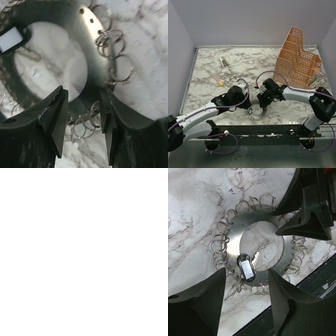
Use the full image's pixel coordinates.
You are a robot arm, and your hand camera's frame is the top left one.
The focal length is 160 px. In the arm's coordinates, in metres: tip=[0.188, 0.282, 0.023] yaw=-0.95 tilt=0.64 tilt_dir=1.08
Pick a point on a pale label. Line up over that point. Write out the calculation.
Pale label: pixel (8, 40)
Going straight down, the gripper lands at: (87, 85)
Gap right in the picture ≈ -0.087 m
Gap up in the picture ≈ 0.042 m
Picture right, in the arm's axes = (cos(yaw), sin(yaw)) = (cos(-0.95), sin(-0.95)) = (0.582, -0.813)
Picture up, in the arm's axes = (-sin(yaw), cos(yaw)) = (0.813, 0.582)
Move = gap right · picture right + gap up · picture up = -0.087 · (0.582, -0.813) + 0.042 · (0.813, 0.582) = (-0.016, 0.095) m
Goal = tip + move = (0.188, 0.282) + (-0.016, 0.095) = (0.172, 0.377) m
Distance to move = √((-0.016)² + 0.095²) = 0.096 m
Lined up already (within 0.02 m)? 0.096 ≥ 0.02, so no
